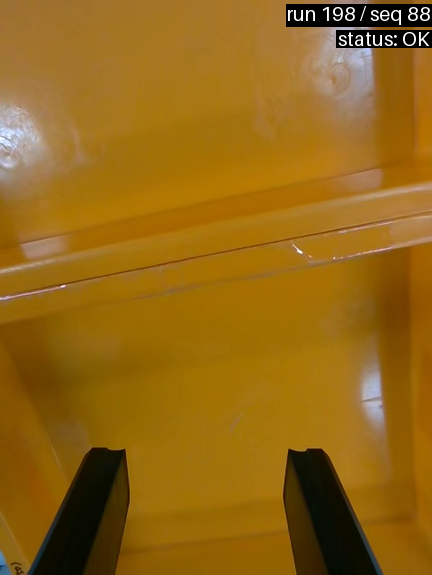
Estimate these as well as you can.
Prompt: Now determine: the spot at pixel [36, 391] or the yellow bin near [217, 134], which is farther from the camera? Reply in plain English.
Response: Between the spot at pixel [36, 391] and the yellow bin near [217, 134], the object deeper in the scene is the spot at pixel [36, 391].

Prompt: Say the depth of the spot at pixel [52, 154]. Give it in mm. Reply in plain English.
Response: The estimated depth of the spot at pixel [52, 154] from the camera is 226mm.

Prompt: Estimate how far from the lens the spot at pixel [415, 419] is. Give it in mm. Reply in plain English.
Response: Seen from the camera, the spot at pixel [415, 419] lies at a depth of 282mm.

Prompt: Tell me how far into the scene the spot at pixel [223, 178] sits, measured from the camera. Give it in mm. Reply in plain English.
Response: The range from the camera to the spot at pixel [223, 178] is 228mm.

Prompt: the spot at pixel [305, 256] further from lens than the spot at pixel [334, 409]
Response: Nope

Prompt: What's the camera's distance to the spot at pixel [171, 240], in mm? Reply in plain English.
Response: The spot at pixel [171, 240] lies at roughly 178mm from the camera.

